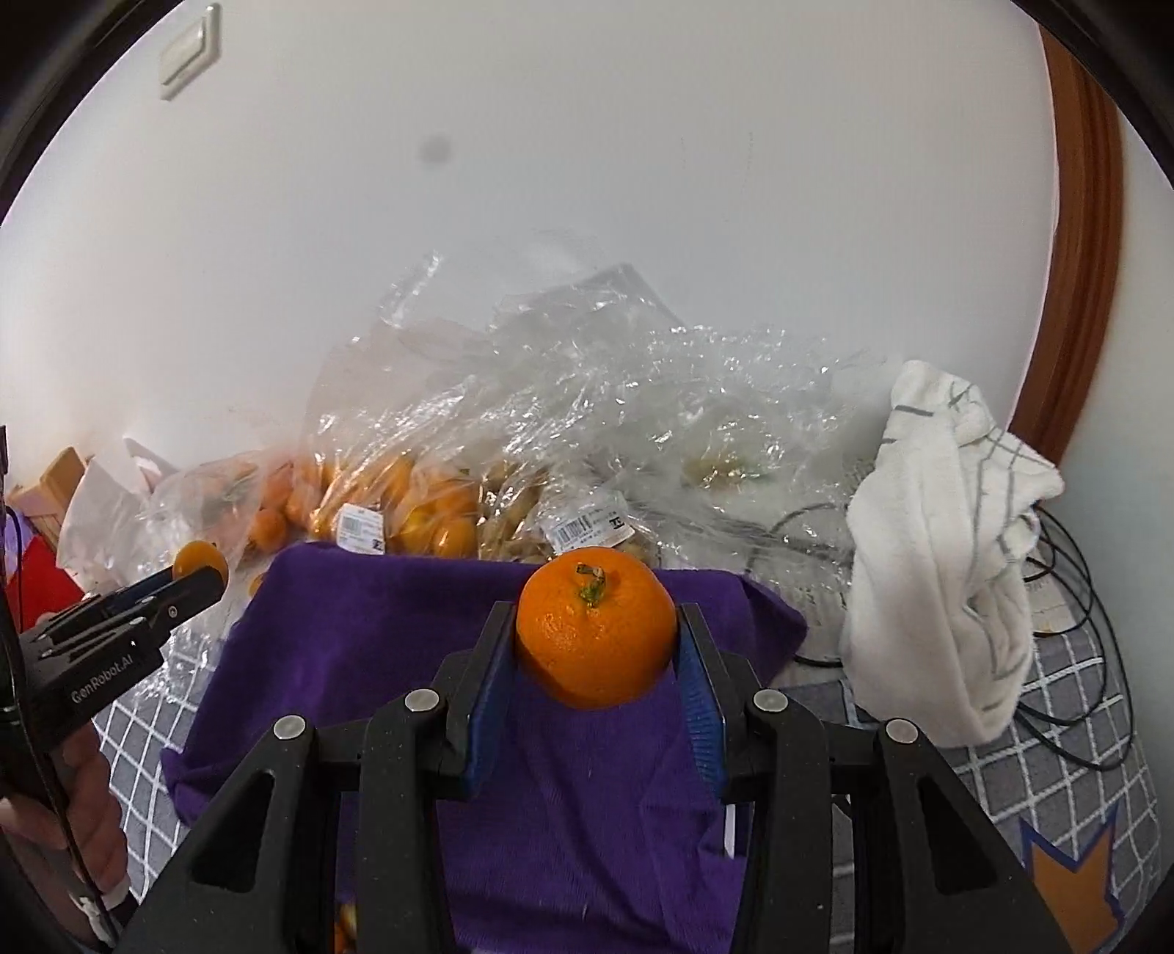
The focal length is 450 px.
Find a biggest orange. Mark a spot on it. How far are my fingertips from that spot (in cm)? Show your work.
Where the fingertips would meet: at (599, 625), depth ≈ 12.9 cm
Biggest orange: at (596, 617), depth ≈ 9.9 cm
Ahead = object depth - fingertip depth = 9.9 - 12.9 = -3.0 cm
Right of the fingertips ≈ -0.1 cm
Down from the fingertips ≈ -1.0 cm
Distance = sqrt(ahead^2 + right^2 + down^2) = sqrt((-3.0)^2 + (-0.1)^2 + (-1.0)^2) = 3.2 cm
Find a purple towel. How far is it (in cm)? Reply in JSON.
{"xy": [588, 842], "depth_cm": 17.1}
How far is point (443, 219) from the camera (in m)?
0.272
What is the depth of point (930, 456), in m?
0.205
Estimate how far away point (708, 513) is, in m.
0.301
